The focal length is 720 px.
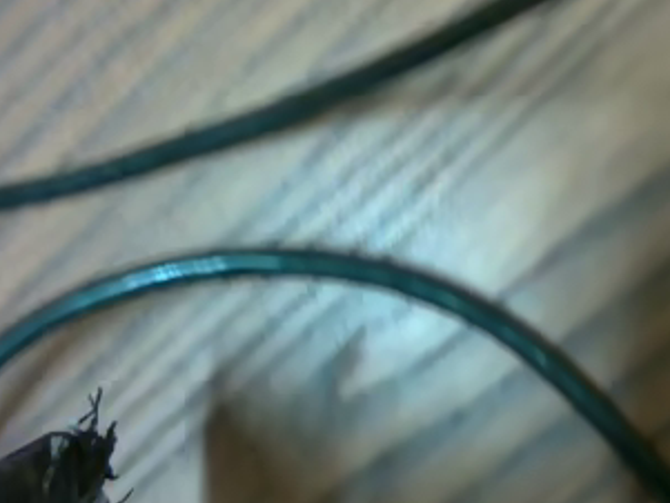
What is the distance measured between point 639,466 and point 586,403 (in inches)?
0.52

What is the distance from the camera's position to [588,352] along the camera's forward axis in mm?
118

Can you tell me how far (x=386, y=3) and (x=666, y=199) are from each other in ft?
0.20

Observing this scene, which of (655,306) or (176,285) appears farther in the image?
(176,285)

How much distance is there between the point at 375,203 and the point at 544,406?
0.150 feet

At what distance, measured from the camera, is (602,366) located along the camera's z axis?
0.385 feet

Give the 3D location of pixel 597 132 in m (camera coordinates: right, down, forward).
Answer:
(0.046, -0.021, 0.119)

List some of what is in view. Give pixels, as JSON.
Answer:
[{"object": "curved strand", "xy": [317, 263]}]

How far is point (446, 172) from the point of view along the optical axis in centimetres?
12.6

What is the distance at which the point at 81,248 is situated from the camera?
145mm

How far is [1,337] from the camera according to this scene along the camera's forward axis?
14.8cm

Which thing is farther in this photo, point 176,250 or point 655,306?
point 176,250

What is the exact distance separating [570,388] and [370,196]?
48 mm

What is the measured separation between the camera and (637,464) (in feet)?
0.38

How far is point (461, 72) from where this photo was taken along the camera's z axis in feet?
0.41

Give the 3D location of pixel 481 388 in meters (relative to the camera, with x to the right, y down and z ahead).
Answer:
(0.025, 0.023, 0.123)

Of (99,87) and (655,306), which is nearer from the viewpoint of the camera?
(655,306)

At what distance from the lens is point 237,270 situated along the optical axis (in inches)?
5.36
